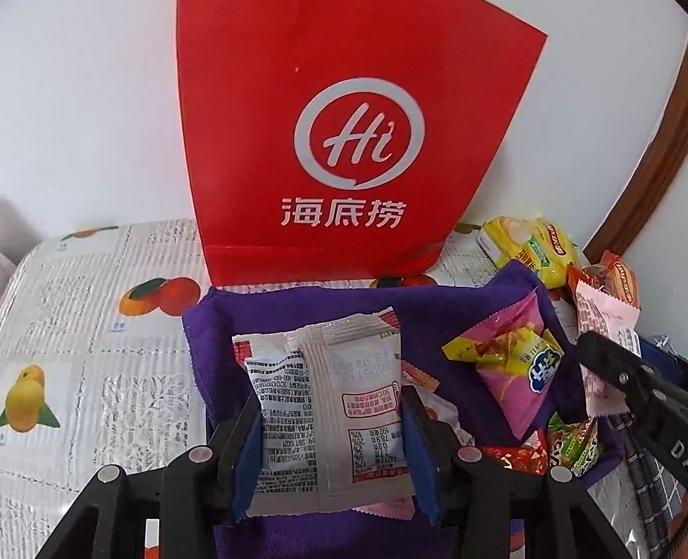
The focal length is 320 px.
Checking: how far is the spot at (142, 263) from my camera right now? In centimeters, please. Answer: 28.7 centimeters.
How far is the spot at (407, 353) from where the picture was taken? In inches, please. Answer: Around 10.2 inches.
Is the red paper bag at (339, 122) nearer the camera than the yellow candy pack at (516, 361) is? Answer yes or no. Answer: Yes.
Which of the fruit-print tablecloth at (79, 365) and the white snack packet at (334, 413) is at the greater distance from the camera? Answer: The fruit-print tablecloth sits farther back.
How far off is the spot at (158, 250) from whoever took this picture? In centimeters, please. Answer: The depth is 30.4 centimeters.
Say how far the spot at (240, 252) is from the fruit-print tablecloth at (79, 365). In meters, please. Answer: That's roughly 0.176 meters.
